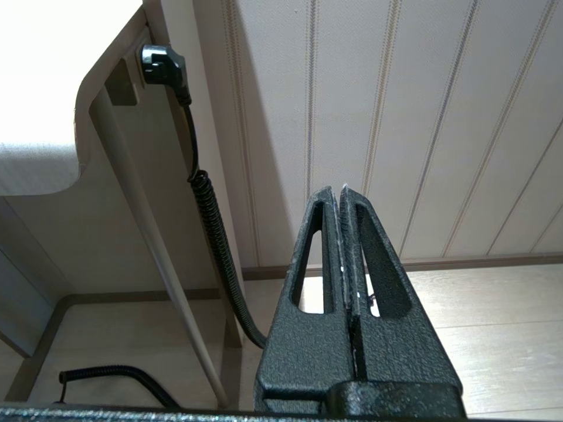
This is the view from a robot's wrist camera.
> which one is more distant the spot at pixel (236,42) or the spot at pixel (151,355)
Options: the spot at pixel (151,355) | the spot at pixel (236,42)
the spot at pixel (151,355)
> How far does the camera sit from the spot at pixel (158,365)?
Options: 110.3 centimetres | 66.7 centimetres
110.3 centimetres
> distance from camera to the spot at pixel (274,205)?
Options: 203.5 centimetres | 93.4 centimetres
93.4 centimetres
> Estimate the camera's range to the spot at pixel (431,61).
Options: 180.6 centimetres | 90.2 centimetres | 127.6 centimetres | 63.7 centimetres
63.7 centimetres
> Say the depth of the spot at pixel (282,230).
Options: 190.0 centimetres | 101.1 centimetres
101.1 centimetres
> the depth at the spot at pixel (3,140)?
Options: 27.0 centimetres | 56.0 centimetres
27.0 centimetres
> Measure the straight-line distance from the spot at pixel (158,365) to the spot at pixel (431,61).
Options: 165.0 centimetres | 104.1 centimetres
104.1 centimetres
